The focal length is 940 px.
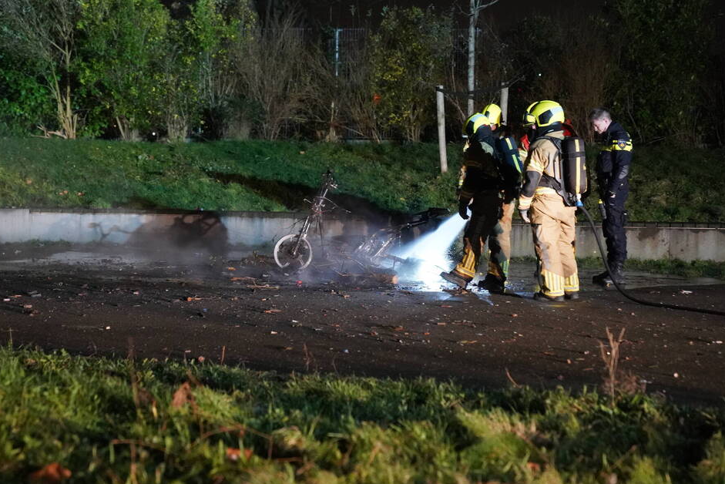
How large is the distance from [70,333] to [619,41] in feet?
56.2

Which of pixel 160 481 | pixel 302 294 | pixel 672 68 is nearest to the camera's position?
pixel 160 481

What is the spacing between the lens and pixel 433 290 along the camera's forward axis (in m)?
10.4

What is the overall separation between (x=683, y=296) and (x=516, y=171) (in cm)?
224

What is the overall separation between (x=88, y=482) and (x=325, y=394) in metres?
1.79

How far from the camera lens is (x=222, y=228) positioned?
1438cm

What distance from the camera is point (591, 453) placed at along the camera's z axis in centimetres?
411

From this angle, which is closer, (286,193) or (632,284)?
(632,284)

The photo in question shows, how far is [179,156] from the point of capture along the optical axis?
1998 centimetres

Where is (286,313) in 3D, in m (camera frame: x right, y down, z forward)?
(-0.69, 0.65, 8.55)

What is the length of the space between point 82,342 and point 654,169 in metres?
13.7

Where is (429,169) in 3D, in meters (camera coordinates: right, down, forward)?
(1.33, -1.43, 18.64)

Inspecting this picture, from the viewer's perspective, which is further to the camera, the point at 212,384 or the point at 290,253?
the point at 290,253

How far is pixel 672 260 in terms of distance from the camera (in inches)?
526

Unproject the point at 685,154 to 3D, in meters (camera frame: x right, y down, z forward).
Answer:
(6.56, -1.78, 19.17)

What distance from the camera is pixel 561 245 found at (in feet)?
31.7

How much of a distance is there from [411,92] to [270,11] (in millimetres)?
17271

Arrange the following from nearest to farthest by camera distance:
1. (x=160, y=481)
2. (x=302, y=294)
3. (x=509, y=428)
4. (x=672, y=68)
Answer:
(x=160, y=481) < (x=509, y=428) < (x=302, y=294) < (x=672, y=68)

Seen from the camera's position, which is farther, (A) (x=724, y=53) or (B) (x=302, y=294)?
(A) (x=724, y=53)

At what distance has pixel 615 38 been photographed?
21540mm

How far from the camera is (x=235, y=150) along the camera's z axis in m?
20.7

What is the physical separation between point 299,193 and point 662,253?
6.83 meters

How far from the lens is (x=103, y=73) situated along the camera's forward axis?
71.7 feet
